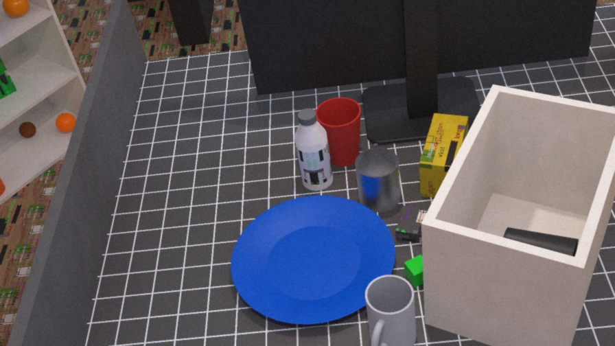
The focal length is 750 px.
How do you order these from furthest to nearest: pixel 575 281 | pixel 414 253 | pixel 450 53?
pixel 450 53
pixel 414 253
pixel 575 281

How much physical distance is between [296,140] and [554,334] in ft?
1.704

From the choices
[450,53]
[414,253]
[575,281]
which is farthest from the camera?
[450,53]

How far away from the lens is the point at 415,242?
4.009 feet

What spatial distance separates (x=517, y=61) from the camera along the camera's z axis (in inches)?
54.10

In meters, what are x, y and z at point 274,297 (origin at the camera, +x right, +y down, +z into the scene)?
(-0.052, 0.193, 1.167)

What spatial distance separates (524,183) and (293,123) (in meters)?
0.470

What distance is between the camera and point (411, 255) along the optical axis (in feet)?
3.952

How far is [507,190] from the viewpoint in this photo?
1255 mm

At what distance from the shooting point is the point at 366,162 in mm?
1288

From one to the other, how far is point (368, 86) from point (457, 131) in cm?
30.0

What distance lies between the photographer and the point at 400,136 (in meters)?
1.396

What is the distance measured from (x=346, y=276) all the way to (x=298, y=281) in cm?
7.5

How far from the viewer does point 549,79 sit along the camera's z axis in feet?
4.837

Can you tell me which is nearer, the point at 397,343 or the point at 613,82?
the point at 397,343

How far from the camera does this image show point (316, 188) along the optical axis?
133.2cm

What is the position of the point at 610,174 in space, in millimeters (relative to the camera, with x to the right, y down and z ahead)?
(392, 2, 977)

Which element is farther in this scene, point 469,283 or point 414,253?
point 414,253

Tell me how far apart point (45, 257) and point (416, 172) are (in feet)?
2.087

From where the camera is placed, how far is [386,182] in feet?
4.049

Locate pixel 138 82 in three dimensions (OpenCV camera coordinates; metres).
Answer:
(-0.364, -0.196, 1.630)

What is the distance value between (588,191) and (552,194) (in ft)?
0.194
